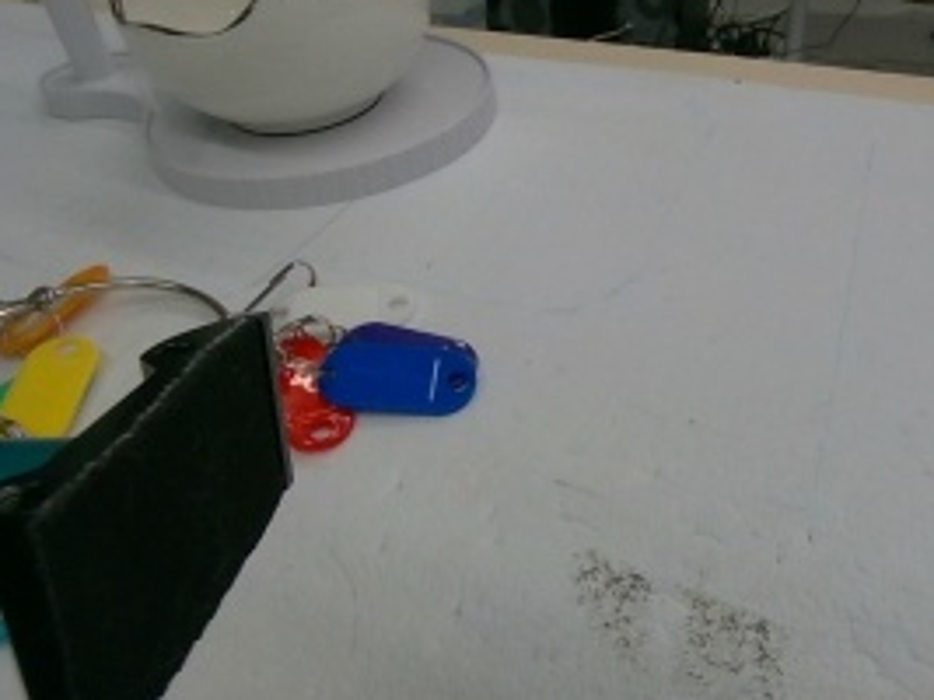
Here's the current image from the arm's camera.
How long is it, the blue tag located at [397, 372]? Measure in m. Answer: 0.05 m
